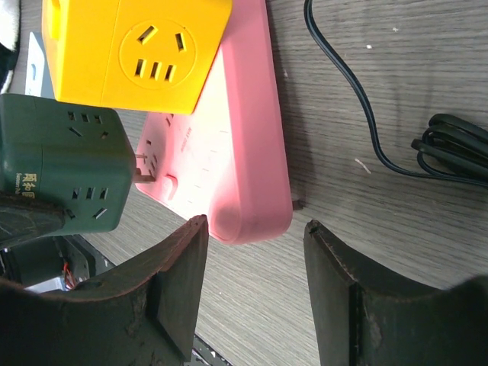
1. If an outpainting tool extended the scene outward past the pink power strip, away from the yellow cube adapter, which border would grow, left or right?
Right.
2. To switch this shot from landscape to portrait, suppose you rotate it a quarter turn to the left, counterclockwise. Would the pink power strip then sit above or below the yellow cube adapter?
Above.
